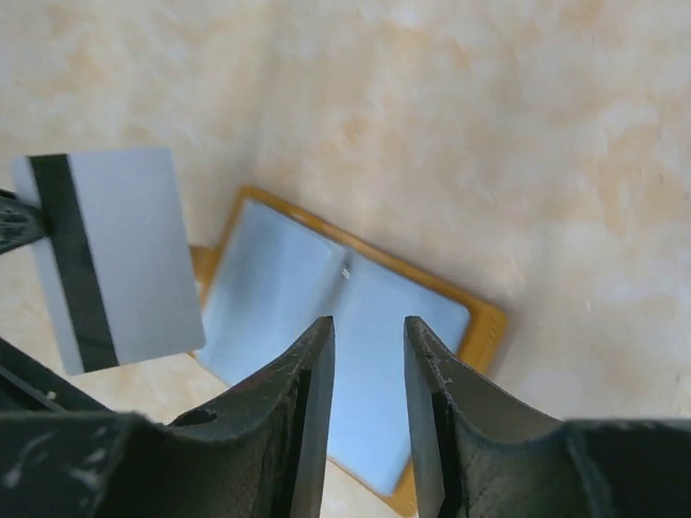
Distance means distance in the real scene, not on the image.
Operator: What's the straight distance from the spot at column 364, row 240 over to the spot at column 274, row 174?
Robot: I get 6.5 centimeters.
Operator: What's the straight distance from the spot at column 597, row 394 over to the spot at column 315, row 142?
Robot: I get 17.5 centimeters.
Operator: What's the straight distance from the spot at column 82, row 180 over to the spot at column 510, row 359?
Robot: I get 18.2 centimeters.
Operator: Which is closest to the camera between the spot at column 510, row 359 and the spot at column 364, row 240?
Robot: The spot at column 510, row 359.
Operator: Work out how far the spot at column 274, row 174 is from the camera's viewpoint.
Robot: It's about 25.5 centimeters away.
